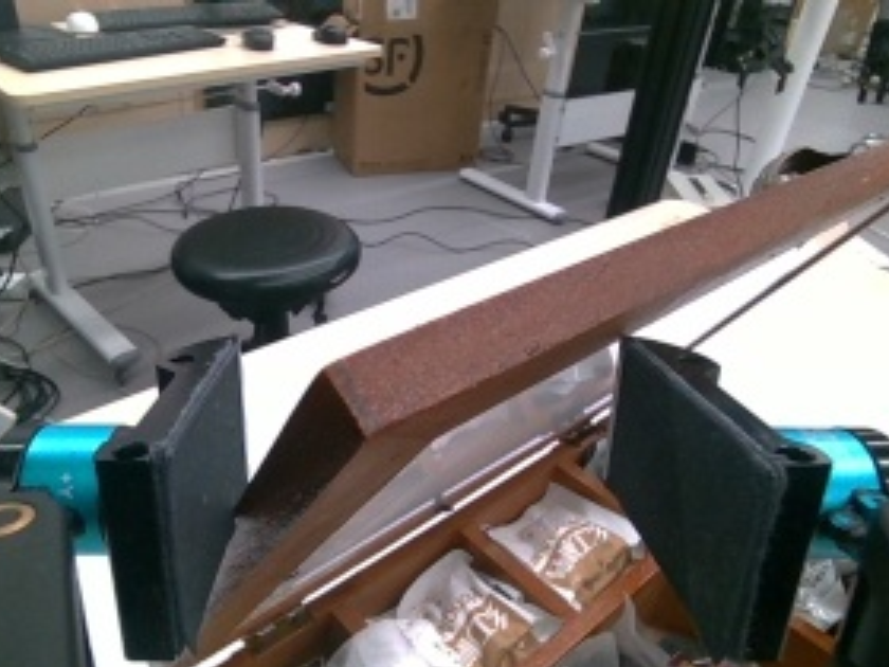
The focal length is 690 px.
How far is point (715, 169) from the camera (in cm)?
276.0
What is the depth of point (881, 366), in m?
0.49
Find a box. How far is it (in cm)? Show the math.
Pixel: (407, 112)
Endpoints: (338, 87), (484, 87)
Size in the image = 484 - 338 = 146 px
Real size ≈ 56.7 cm
Depth = focal length · real size / size in the image = 690 · 56.7 / 146 = 268.0 cm
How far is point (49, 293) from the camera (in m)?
1.71
